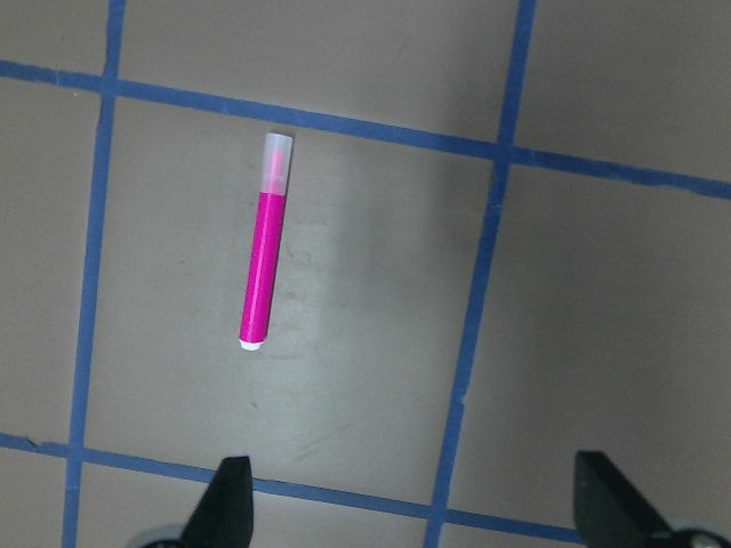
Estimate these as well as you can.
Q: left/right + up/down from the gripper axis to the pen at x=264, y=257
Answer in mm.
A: 78 millimeters left, 50 millimeters up.
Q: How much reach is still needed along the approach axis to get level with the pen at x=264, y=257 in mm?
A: 173 millimeters.
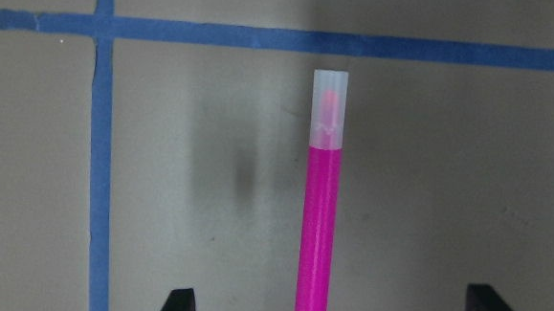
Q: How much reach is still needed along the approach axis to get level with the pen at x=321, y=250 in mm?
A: 50 millimeters.
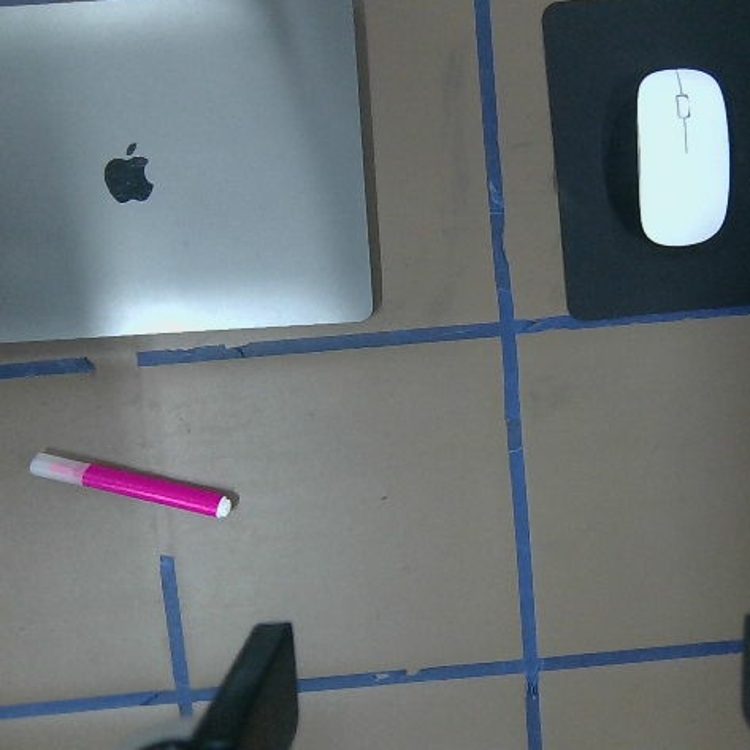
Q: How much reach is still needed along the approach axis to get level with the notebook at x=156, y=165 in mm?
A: 337 millimeters.
